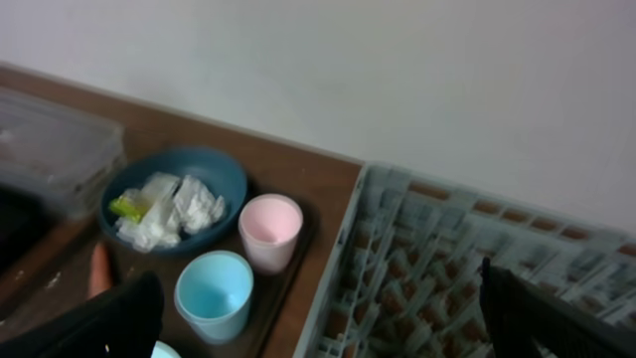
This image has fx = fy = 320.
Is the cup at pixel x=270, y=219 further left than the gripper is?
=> Yes
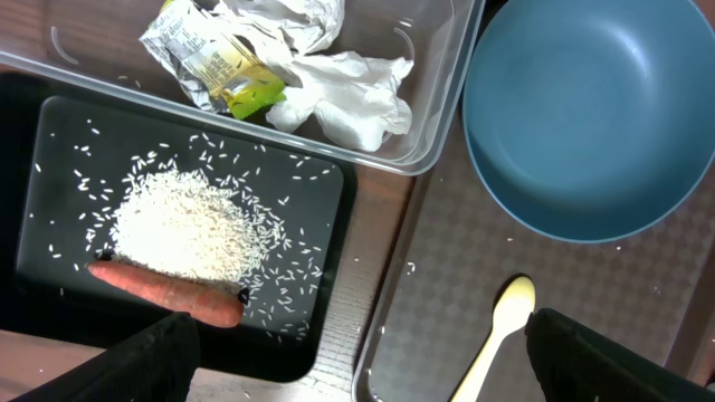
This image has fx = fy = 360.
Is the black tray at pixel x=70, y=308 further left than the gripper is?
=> Yes
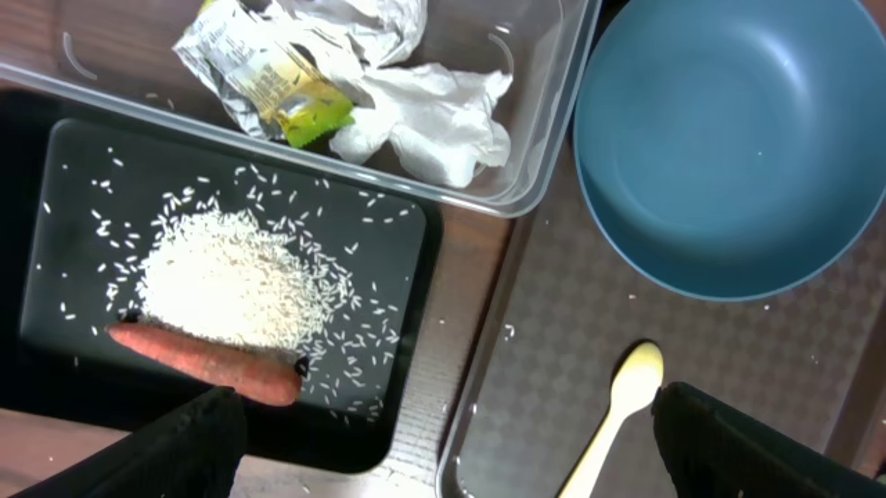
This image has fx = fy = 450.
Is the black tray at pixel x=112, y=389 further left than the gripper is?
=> Yes
